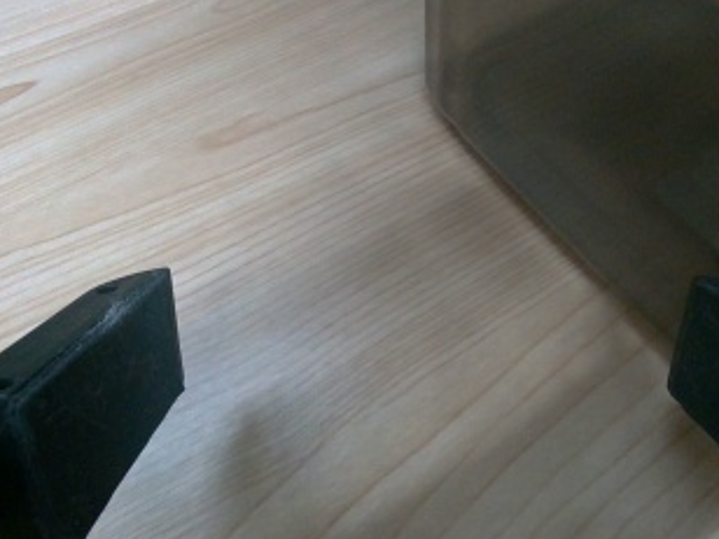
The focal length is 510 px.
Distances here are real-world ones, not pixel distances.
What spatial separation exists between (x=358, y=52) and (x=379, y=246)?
7.5 centimetres

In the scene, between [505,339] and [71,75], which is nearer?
[505,339]

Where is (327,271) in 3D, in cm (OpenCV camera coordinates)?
(-0.8, 0.1, 13.2)

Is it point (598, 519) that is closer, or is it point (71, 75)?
point (598, 519)

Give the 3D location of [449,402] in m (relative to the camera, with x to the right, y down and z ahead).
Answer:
(0.021, 0.031, 0.116)

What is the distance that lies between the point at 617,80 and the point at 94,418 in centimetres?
9.6

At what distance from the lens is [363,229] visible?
0.138 metres

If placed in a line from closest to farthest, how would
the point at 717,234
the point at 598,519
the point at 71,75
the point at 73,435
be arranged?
the point at 73,435 < the point at 717,234 < the point at 598,519 < the point at 71,75

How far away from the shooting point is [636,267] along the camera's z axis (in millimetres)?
102

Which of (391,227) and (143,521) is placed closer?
(143,521)

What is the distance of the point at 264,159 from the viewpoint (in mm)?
150

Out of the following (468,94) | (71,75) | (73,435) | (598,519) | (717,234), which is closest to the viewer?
(73,435)

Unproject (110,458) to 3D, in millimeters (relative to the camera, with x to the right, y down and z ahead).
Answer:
(-34, 26, 70)

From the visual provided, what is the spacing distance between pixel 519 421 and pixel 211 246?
0.291 feet

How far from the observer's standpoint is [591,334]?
0.402 ft

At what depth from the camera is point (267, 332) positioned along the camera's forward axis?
0.124 meters

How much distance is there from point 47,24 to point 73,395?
170mm

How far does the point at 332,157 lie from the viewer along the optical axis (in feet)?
0.491

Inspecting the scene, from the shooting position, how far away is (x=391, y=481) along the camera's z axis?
0.108 metres

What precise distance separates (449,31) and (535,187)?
0.043 metres

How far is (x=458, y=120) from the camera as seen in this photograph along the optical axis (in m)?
0.145

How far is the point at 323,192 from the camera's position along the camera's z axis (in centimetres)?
14.4

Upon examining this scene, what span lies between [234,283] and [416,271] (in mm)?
47
